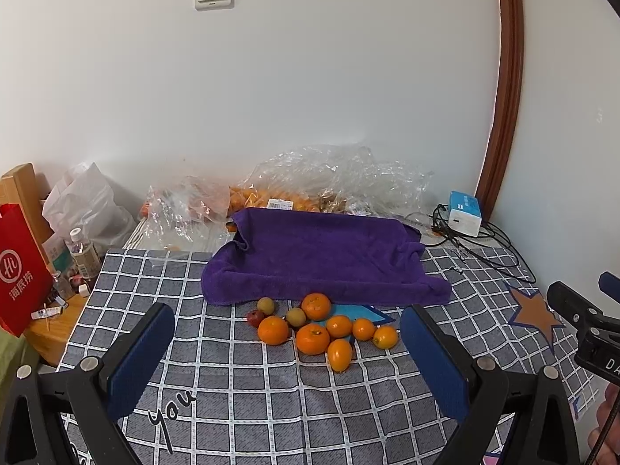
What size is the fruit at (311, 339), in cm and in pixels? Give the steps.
Real span ≈ 4.4 cm
Edges: (295, 339), (331, 339)
Span in pixels = 331 − 295 = 36 px
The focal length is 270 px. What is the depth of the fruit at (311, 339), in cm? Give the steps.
Depth = focal length × real span / span in pixels = 270 × 4.4 / 36 = 33.0 cm
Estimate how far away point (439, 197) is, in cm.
72.7
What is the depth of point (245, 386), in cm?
27.4
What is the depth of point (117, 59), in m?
0.484
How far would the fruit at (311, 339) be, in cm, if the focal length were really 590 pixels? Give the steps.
Depth = focal length × real span / span in pixels = 590 × 4.4 / 36 = 72.1 cm
